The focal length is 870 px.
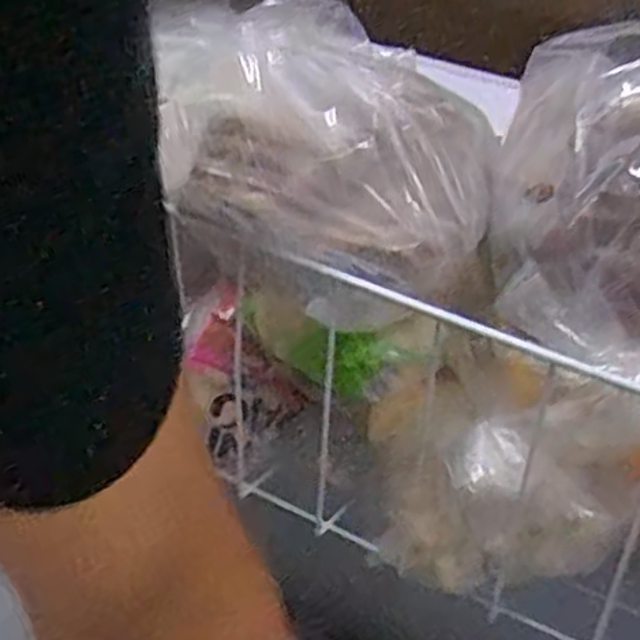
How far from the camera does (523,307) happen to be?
17.15 inches

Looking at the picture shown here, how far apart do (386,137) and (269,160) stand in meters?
0.06

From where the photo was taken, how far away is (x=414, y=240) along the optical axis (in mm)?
437

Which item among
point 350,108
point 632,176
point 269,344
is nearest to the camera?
point 632,176

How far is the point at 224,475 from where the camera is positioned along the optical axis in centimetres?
56.3

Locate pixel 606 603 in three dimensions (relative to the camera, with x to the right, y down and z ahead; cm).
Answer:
(15.0, 14.9, 43.9)

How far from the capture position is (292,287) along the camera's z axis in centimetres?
45.4

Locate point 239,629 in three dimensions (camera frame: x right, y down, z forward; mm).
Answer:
(-52, 200, 560)

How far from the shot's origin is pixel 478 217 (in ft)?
1.54

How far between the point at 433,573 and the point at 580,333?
163 mm

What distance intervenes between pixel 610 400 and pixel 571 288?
2.39 inches

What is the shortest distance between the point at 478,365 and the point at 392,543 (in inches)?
4.82

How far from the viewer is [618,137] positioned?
0.42m

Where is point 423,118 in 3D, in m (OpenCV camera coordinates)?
(0.055, -0.107, 0.462)

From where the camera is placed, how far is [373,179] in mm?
436

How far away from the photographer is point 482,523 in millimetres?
453

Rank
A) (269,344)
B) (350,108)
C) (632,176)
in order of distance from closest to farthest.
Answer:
(632,176) → (350,108) → (269,344)

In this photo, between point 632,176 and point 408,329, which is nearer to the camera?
point 632,176

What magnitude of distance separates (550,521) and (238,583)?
0.22 meters

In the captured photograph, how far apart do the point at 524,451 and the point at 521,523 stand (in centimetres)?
4.0

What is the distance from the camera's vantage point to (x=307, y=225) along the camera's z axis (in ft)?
1.41

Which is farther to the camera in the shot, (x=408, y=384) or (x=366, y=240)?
(x=408, y=384)

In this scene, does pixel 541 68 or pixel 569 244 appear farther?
pixel 541 68
